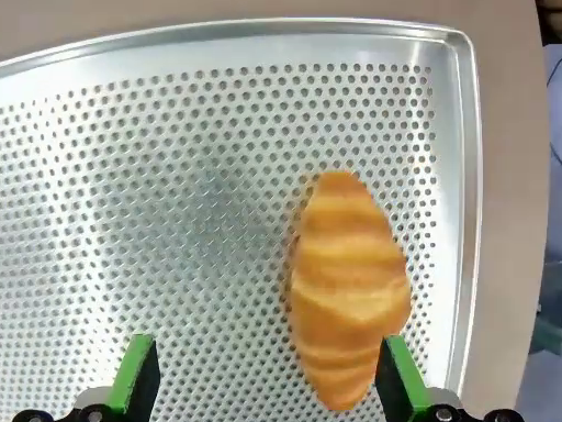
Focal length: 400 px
z offset the point at 535,101 from the point at 132,235 ... 0.034m
the point at 139,110 vs the point at 271,350 farther ... the point at 271,350
the point at 238,202 range from camera ... 0.222m
distance the point at 238,202 to the point at 139,110 ... 0.076m
distance from the point at 132,235 to the point at 535,101 ... 0.293m
distance from camera to the point at 377,8 ... 0.217m
the point at 143,57 depth estimate ... 0.198m
